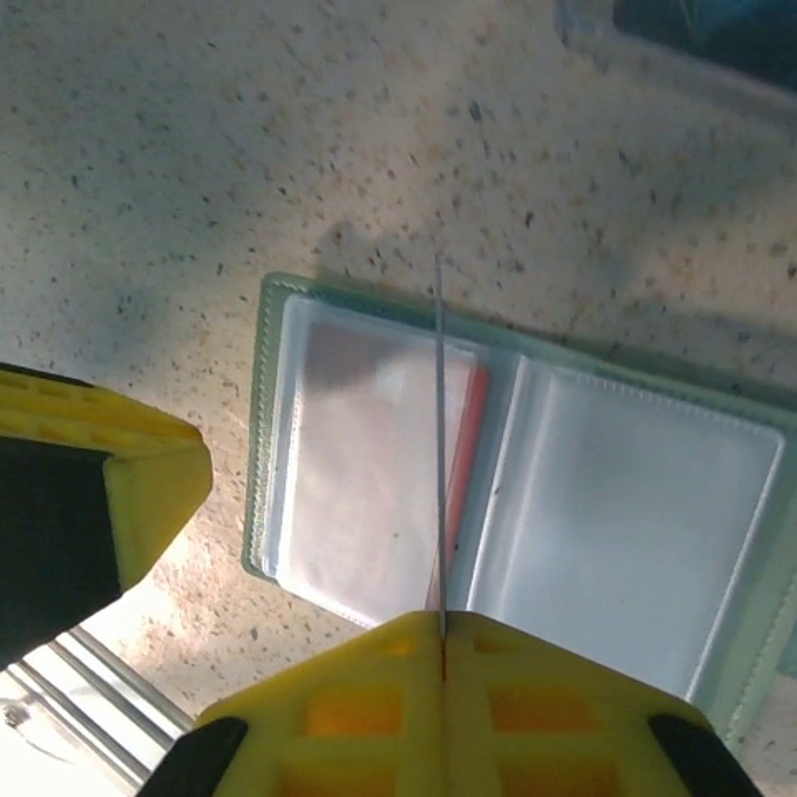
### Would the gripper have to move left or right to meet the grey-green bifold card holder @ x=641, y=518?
right

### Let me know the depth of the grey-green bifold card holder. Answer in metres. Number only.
0.155

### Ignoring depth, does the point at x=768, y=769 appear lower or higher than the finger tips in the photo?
lower

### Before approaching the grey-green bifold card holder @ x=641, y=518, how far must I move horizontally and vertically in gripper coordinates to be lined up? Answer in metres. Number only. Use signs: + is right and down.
0.048, 0.021

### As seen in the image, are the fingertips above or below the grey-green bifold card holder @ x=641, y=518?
below

